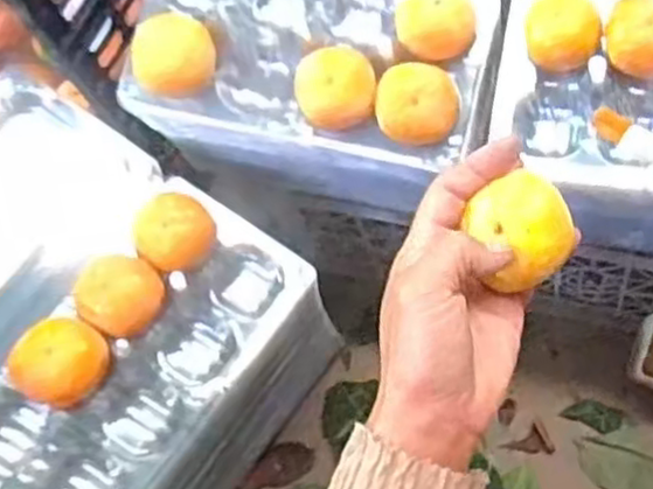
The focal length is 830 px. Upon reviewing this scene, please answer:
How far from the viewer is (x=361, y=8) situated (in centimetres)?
64.7

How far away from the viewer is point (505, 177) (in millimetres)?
380

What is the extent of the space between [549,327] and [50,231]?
461mm

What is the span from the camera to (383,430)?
34.5 cm

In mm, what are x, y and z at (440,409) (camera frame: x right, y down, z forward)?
(49, 70, 346)

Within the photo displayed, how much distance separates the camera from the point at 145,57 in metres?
0.636

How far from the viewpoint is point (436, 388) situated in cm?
34.2

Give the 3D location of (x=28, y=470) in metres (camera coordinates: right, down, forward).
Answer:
(-0.201, 0.159, 0.627)

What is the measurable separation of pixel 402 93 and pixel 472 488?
30.8cm

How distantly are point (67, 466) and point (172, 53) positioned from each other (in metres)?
0.306

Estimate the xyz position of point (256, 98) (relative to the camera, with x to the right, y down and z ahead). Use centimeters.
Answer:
(-4.8, -10.9, 65.0)

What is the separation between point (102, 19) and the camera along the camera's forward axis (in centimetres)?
75.8

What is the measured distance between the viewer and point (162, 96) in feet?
2.123

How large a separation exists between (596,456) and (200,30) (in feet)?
1.726

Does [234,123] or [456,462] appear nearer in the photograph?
[456,462]

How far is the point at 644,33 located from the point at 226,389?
40.1cm

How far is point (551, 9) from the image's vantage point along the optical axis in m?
0.540

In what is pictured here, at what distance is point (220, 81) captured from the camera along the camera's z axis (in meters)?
0.643

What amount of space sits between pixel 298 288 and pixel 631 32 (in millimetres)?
320
